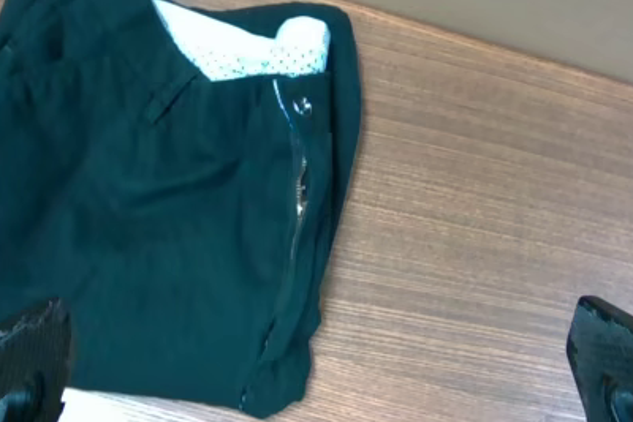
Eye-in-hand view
The straight-line distance between the gripper tips and the black garment at column 90, row 184 is 0.27 metres.
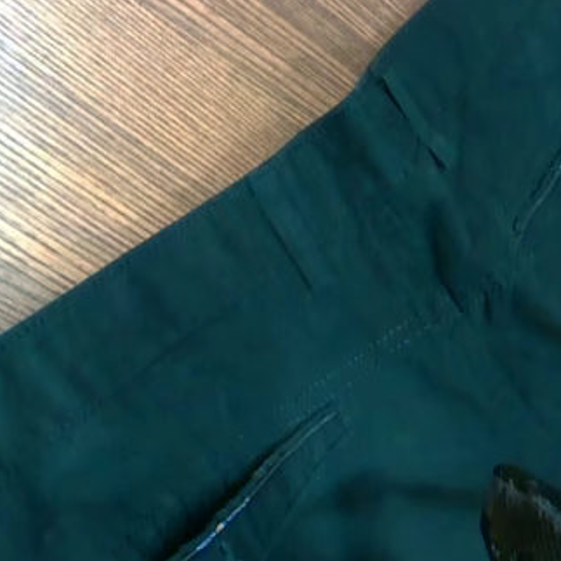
The straight-line distance between the gripper tips and the garment at column 461, row 297 is 0.19 metres.
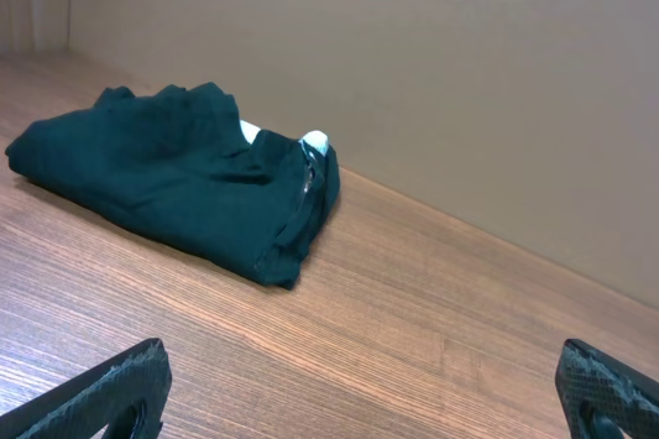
The straight-line distance between the gripper tips and the plain black soft-fabric garment at column 150, row 158 is 0.36 metres.
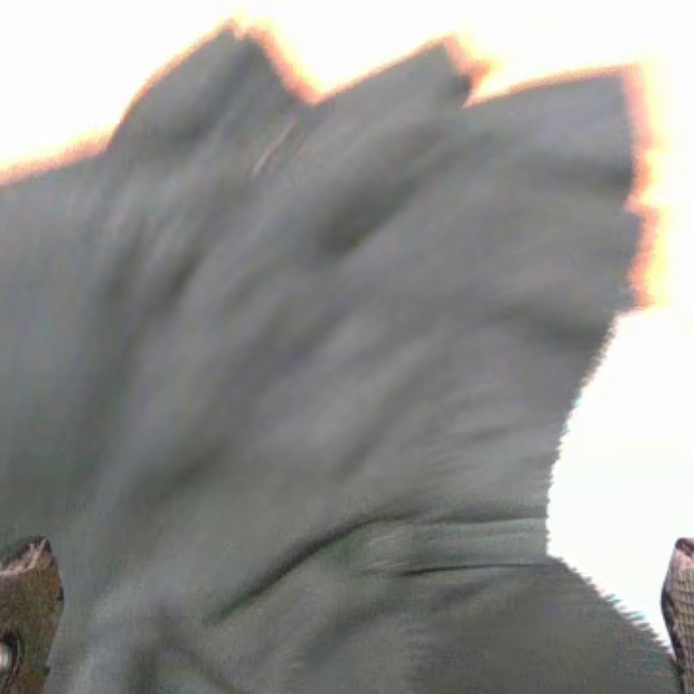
The straight-line distance between the gripper tips and the black garment at column 209, row 357 is 0.10 metres.
